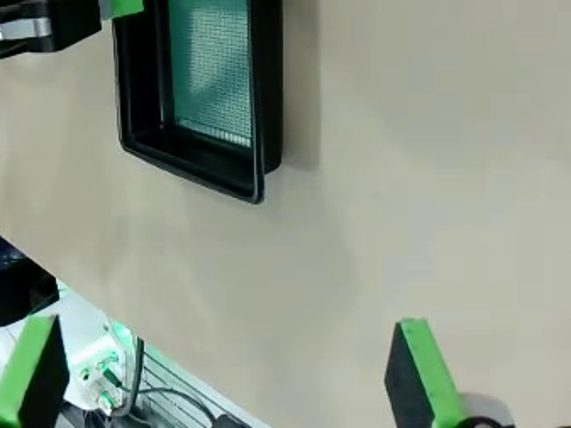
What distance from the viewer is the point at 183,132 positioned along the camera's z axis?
39.1 cm

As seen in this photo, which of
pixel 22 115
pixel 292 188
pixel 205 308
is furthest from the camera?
pixel 22 115

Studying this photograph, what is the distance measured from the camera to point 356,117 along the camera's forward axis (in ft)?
0.963

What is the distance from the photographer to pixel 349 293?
0.335 m

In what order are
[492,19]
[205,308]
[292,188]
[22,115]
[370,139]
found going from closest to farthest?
[492,19]
[370,139]
[292,188]
[205,308]
[22,115]

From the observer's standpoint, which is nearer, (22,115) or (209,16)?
(209,16)

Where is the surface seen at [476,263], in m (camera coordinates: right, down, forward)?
(0.089, 0.023, 0.271)

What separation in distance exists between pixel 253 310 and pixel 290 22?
192 millimetres

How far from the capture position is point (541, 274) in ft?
0.820

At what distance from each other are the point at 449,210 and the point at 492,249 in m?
0.027

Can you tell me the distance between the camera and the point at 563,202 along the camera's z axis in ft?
0.765

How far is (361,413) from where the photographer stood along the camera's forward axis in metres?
0.358

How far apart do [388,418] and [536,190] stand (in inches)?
6.70

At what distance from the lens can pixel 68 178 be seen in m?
0.543

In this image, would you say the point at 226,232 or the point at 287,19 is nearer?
the point at 287,19

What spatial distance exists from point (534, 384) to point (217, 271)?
22.7cm

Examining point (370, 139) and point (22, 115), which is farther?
point (22, 115)

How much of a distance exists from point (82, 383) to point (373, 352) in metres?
0.667

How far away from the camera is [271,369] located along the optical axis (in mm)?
407

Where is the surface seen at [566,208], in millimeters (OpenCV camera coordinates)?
(116, 0, 233)

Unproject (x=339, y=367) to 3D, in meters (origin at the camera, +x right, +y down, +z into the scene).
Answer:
(0.034, 0.093, 0.360)

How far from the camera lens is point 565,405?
25.7cm

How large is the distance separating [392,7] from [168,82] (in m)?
0.180
